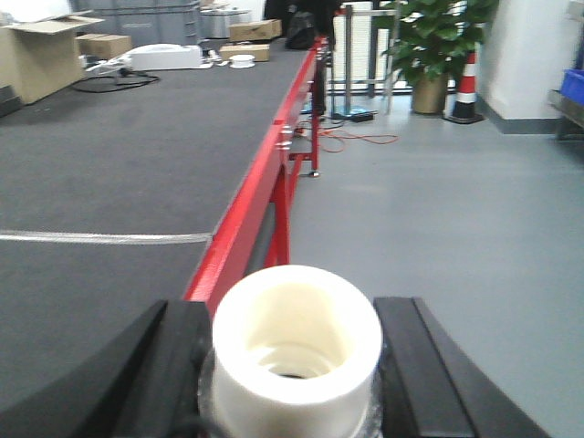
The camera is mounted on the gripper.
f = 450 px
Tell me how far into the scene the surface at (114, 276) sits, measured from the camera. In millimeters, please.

670 mm from the camera.

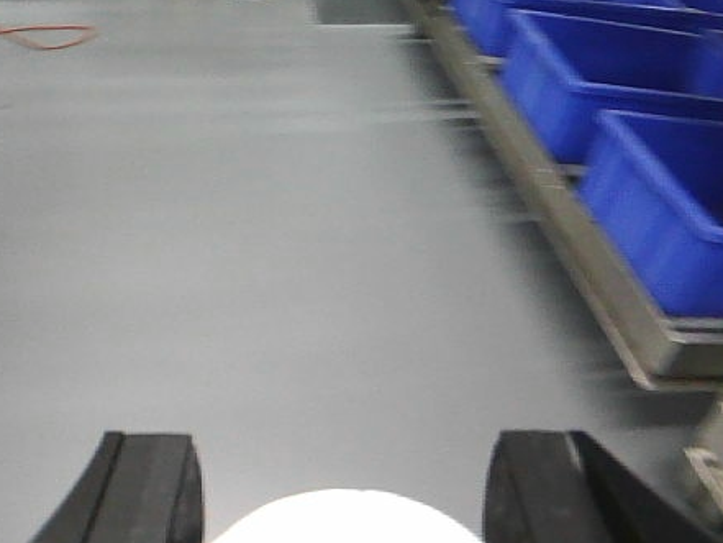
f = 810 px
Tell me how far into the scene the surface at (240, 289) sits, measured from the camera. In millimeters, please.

1732 mm from the camera.

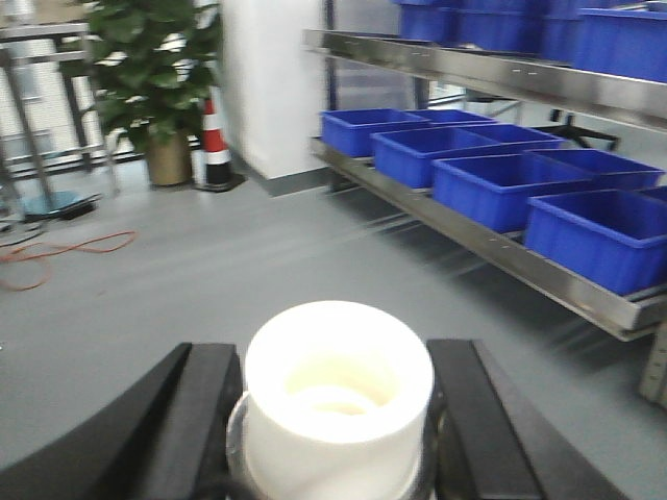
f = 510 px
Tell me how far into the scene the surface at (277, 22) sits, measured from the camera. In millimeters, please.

2543 mm from the camera.

